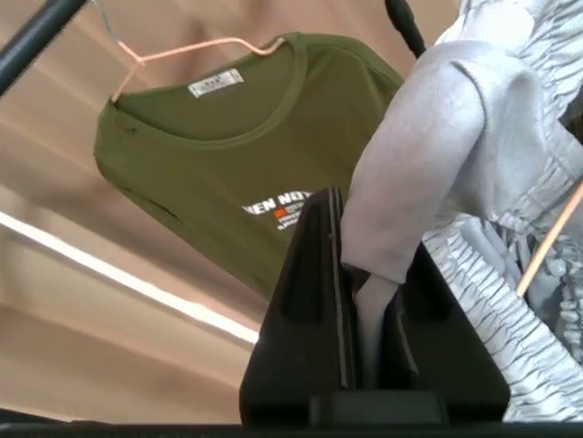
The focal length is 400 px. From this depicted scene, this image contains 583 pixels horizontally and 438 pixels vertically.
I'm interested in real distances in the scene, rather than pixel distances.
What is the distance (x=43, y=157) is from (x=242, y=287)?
400 mm

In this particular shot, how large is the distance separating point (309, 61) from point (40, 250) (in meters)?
0.43

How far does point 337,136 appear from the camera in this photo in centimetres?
44.3

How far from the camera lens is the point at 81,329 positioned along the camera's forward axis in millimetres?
643

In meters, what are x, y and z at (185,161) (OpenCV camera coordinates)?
(-0.134, -0.074, 0.514)

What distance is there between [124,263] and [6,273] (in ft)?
0.47

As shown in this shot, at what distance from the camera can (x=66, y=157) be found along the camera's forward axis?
0.54 m

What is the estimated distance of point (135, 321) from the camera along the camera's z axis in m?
0.67

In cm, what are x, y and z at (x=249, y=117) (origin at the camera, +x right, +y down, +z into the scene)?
(-4.5, -11.3, 44.2)

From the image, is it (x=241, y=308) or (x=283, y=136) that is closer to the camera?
(x=283, y=136)

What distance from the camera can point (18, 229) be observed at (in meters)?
0.52

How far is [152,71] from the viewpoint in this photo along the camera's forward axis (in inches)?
22.10

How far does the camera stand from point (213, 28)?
59.5cm

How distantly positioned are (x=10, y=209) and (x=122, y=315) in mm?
231

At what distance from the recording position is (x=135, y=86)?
554 mm

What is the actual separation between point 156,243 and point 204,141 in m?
0.24

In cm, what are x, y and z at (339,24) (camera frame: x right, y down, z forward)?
(9.0, -35.8, 72.1)

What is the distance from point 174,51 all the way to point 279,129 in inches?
9.42

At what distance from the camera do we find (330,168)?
0.49 metres

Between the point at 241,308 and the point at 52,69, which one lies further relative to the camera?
the point at 241,308
